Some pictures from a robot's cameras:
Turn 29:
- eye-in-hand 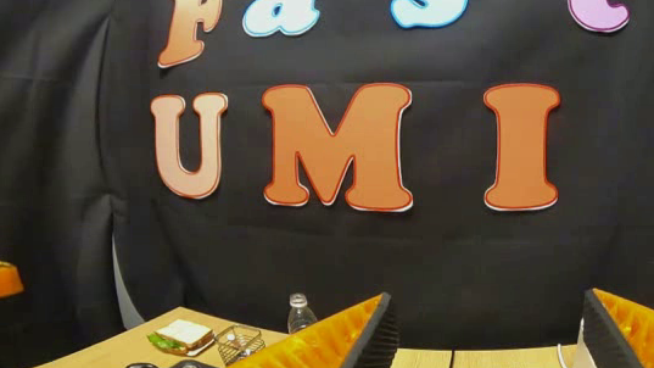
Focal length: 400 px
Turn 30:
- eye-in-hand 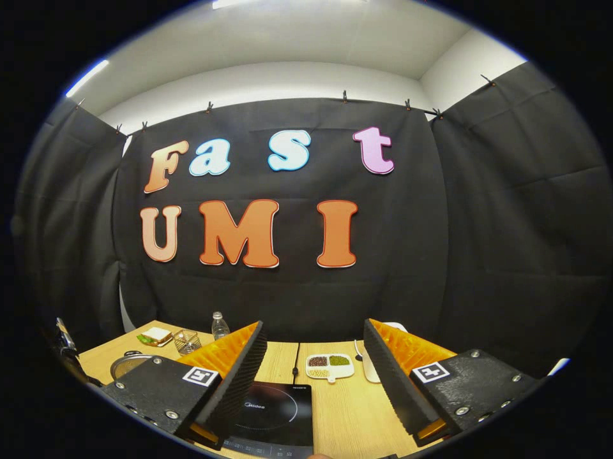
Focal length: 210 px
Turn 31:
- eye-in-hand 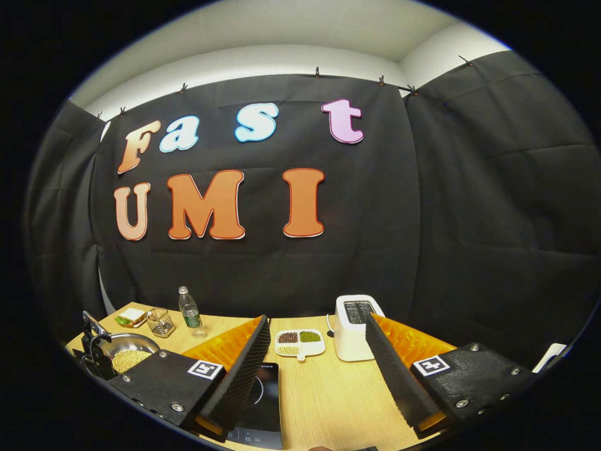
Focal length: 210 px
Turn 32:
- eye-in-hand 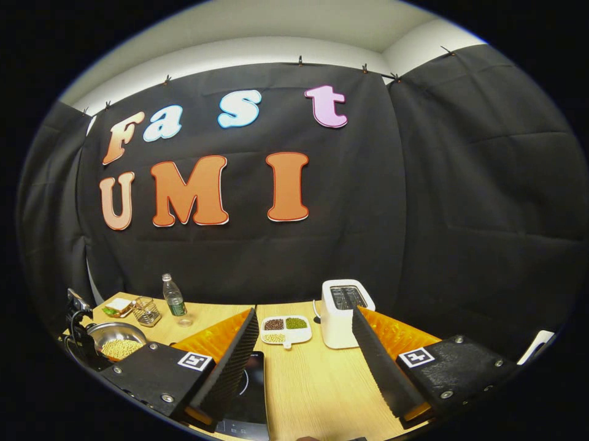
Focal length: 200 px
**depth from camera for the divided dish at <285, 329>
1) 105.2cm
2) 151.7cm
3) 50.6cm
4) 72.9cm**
3) 50.6cm

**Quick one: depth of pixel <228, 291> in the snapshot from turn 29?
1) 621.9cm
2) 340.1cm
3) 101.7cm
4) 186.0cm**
3) 101.7cm

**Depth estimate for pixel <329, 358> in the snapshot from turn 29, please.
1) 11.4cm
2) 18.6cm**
1) 11.4cm

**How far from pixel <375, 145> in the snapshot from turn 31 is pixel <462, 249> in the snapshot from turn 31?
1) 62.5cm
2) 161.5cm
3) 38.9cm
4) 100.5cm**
1) 62.5cm

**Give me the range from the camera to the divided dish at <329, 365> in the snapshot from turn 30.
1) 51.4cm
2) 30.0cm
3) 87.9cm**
1) 51.4cm

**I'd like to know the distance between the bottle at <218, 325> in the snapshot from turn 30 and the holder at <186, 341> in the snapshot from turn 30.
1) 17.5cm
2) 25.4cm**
1) 17.5cm

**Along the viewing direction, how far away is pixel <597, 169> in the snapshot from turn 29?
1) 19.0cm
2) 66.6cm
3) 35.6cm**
2) 66.6cm

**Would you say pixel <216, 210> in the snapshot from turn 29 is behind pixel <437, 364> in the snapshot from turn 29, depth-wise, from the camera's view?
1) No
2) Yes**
2) Yes

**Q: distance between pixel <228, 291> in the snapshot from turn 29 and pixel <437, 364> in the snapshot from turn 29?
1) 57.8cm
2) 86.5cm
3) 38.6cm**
1) 57.8cm

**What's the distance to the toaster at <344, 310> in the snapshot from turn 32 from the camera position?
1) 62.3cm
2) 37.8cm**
2) 37.8cm

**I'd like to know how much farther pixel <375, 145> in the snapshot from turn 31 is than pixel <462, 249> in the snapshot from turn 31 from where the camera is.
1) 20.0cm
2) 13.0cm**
1) 20.0cm

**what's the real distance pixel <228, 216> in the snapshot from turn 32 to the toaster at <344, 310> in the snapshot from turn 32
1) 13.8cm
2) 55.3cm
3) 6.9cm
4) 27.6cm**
2) 55.3cm

